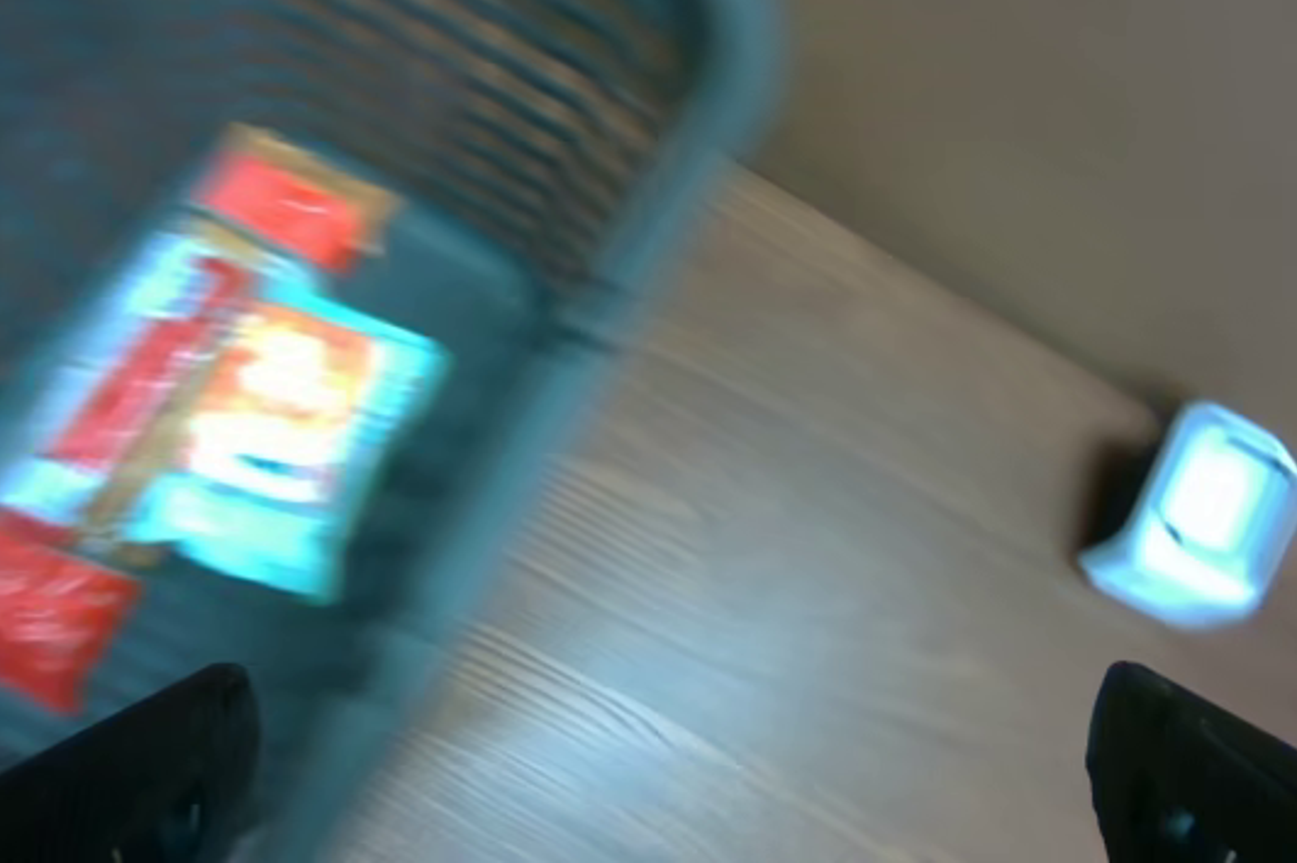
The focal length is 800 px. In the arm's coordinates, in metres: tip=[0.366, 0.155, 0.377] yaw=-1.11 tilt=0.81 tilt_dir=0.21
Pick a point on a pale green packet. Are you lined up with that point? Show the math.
Pale green packet: pixel (254, 505)
Where the gripper would land if it went straight down: (480, 691)
Gap right in the picture: about -0.101 m
Gap up in the picture: about 0.069 m
Picture right, in the arm's axes = (cos(yaw), sin(yaw)) = (cos(-1.11), sin(-1.11)) = (0.445, -0.896)
Picture up, in the arm's axes = (-sin(yaw), cos(yaw)) = (0.896, 0.445)
Move = gap right * picture right + gap up * picture up = -0.101 * (0.445, -0.896) + 0.069 * (0.896, 0.445) = (0.017, 0.121) m
Goal = tip + move = (0.366, 0.155) + (0.017, 0.121) = (0.383, 0.276) m
Length of the move = sqrt(0.017^2 + 0.121^2) = 0.122 m
Lined up (within 0.02 m)? 0.122 >= 0.02, so no
